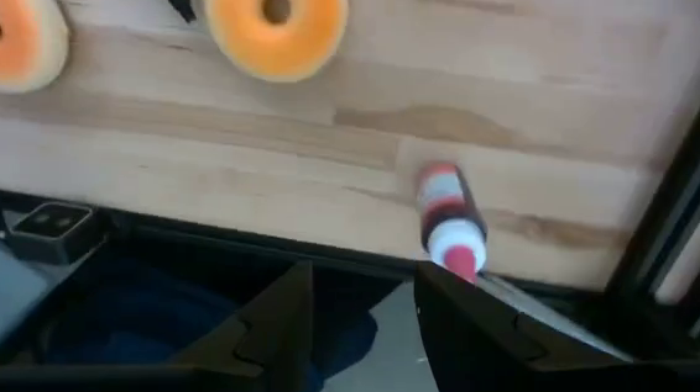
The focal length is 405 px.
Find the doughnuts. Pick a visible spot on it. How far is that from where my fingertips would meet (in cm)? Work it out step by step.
Where the fingertips would meet: pixel (374, 285), depth ≈ 10.9 cm
Doughnuts: pixel (276, 33), depth ≈ 23.2 cm
Forward = object depth - fingertip depth = 23.2 - 10.9 = 12.3 cm
Right of the fingertips ≈ -4.4 cm
Down from the fingertips ≈ -12.4 cm
Total distance = sqrt(forward^2 + right^2 + down^2) = sqrt(12.3^2 + (-4.4)^2 + (-12.4)^2) = 18.0 cm
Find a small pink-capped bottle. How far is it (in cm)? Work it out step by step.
Pixel: (449, 222)
Edges: (420, 225), (482, 219)
Size in pixels = sqrt((482 - 420)^2 + (225 - 219)^2) = 62 px
Physical size ≈ 3.3 cm
Depth = focal length * physical size / size in pixels = 405 * 3.3 / 62 = 21.6 cm
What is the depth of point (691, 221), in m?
0.26
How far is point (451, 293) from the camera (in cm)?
8.5
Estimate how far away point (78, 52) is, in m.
0.28
